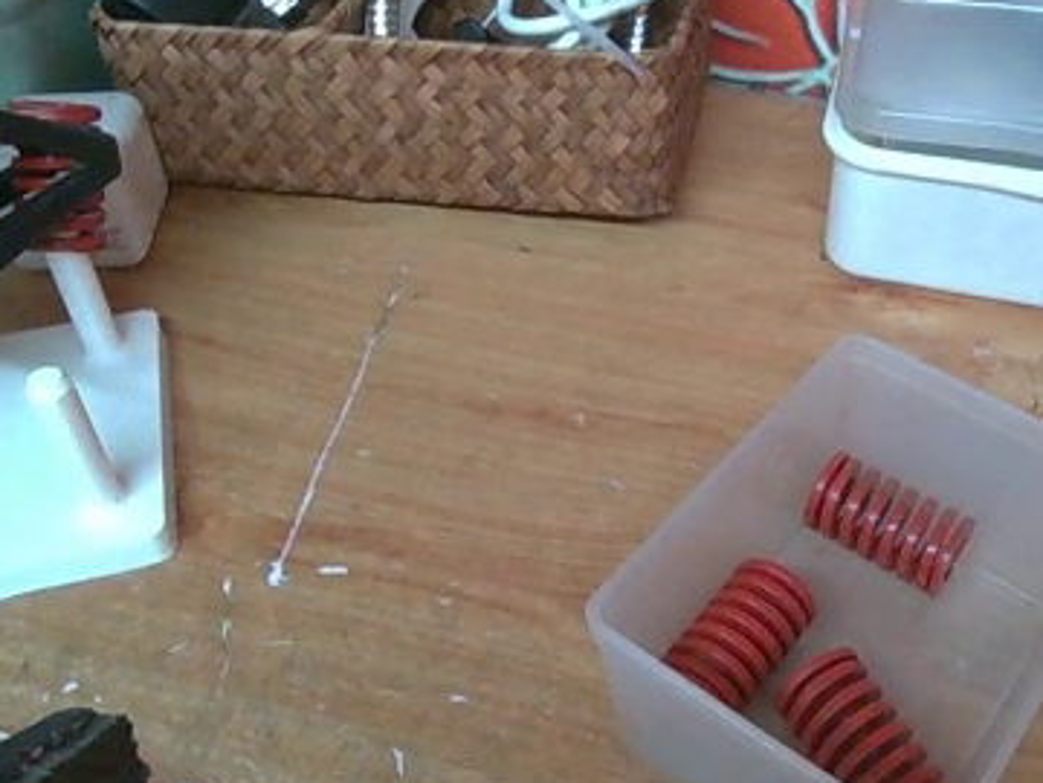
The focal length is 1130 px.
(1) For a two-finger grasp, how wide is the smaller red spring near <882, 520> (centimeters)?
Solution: Roughly 2.7cm.
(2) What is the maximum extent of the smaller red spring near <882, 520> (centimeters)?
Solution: Roughly 5.2cm.
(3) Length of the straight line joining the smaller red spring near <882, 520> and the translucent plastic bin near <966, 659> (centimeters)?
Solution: Roughly 5.2cm.
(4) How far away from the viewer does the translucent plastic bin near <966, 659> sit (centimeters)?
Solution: Roughly 36.9cm.
